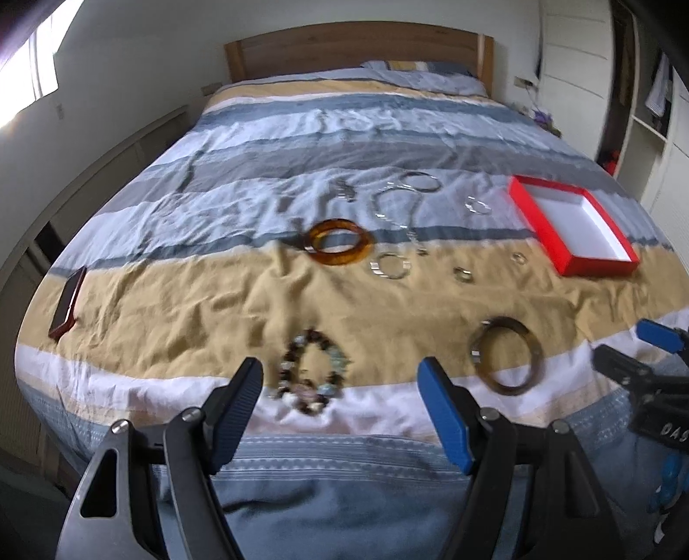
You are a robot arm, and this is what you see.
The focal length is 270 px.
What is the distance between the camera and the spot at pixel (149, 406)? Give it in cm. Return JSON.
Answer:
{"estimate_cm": 18.2}
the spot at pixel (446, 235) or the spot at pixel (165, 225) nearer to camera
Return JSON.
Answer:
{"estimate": "spot at pixel (446, 235)"}
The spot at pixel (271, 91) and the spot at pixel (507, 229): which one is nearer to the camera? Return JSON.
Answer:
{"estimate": "spot at pixel (507, 229)"}
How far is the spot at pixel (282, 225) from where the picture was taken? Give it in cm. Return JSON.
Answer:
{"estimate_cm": 34.3}
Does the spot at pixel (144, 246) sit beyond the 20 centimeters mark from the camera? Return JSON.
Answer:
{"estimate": true}
